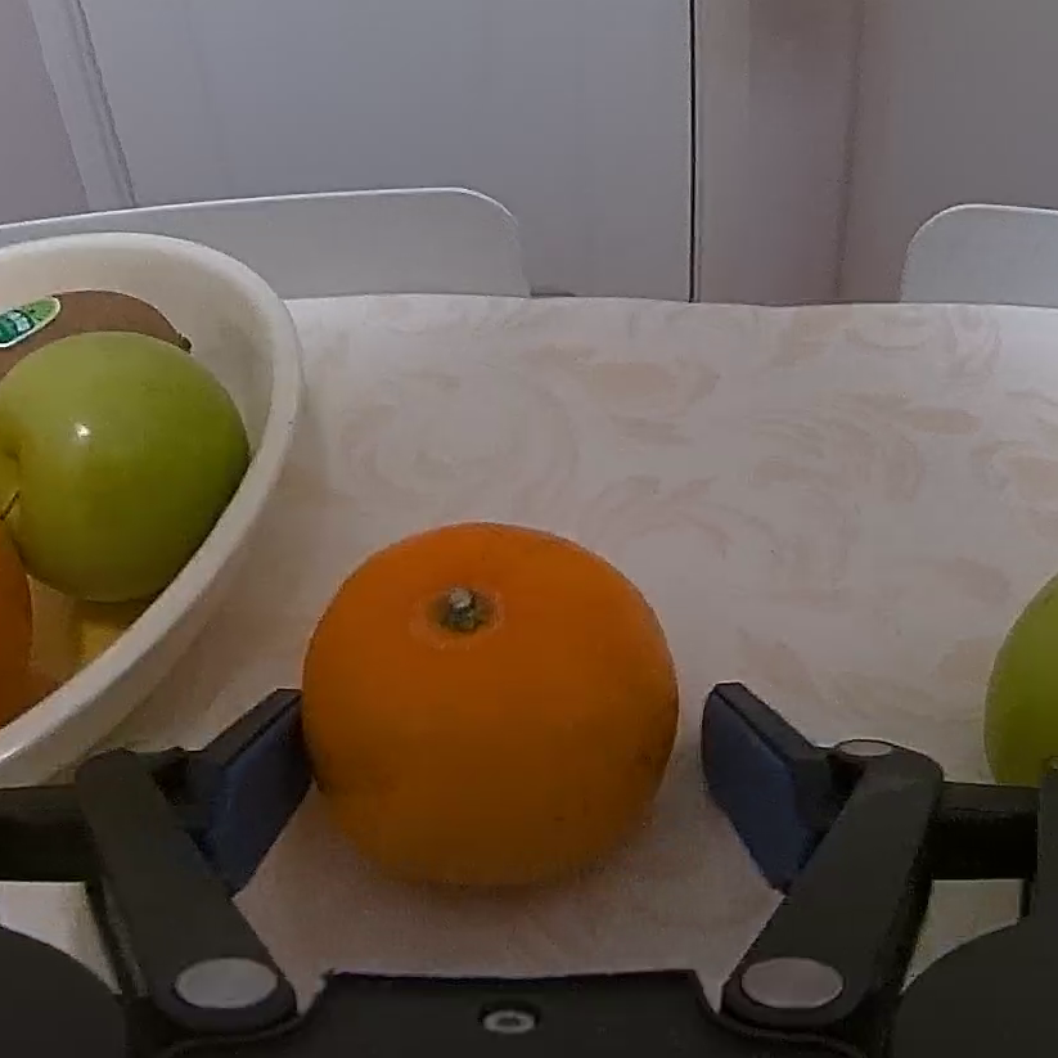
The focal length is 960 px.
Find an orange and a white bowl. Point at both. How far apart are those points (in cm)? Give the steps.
Orange: pixel (491, 703), depth ≈ 12.1 cm
White bowl: pixel (219, 304), depth ≈ 23.1 cm
Offset across the image ≈ 10.3 cm
Depth offset = 23.1 − 12.1 = 11.0 cm
Straight-line distance = √(offset across the image² + depth offset²) = √(10.3² + 11.0²) = 15.1 cm
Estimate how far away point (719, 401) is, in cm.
22.9
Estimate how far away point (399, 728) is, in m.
0.12
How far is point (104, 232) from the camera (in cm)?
25.6
